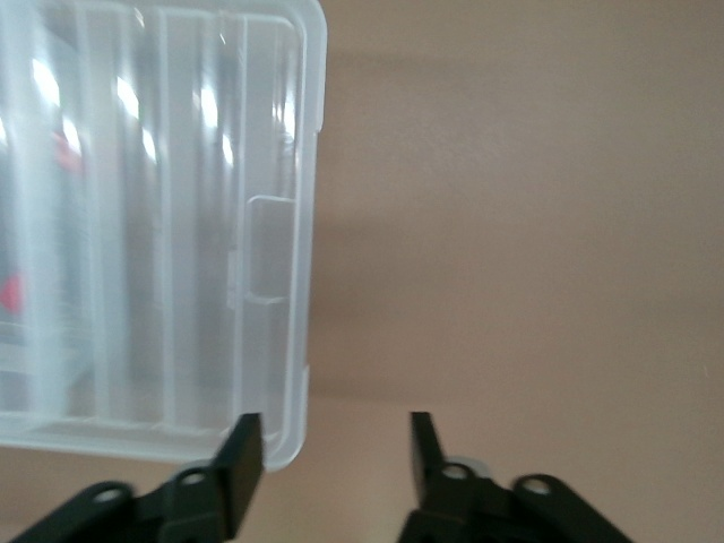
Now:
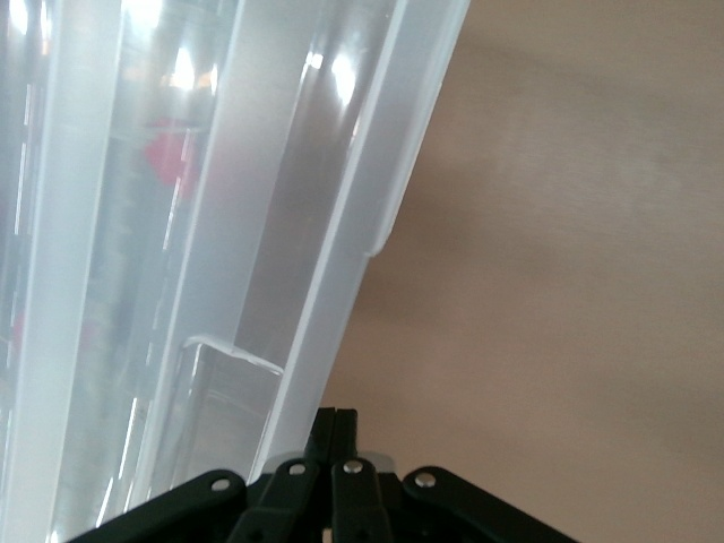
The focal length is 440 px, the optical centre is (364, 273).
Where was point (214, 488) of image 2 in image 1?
on the gripper
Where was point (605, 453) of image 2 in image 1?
[368, 258]
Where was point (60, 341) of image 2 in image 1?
[19, 250]
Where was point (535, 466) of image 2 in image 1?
[335, 280]
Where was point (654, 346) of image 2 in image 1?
[368, 187]
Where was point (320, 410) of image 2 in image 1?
on the gripper
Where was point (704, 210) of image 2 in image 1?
[362, 107]
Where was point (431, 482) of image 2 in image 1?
on the gripper
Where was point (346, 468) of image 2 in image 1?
on the gripper
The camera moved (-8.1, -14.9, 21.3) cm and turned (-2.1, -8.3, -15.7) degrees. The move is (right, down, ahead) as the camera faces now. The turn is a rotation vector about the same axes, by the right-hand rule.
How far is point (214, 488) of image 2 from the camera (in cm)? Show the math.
Same point in image 1: it moves with the camera, so can't triangulate
Depth by eye ≈ 10.7 cm
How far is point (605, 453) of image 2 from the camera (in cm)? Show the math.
Same point in image 1: (368, 258)
Lens distortion: small
With the camera's turn undone = (368, 258) rotated by (2.1, 8.3, 15.7) degrees = (438, 252)
Shift in y = 252 - 453 = -201 px
Pixels from centre = 252 - 273 = -21 px
Depth = (focal length · move down - pixels from centre · move ahead) / shift = (440 · (-14.9) - (-21) · 21.3) / (-201) = (-6556 - (-447.3)) / (-201) = -6108.7 / (-201) = 30.4 cm
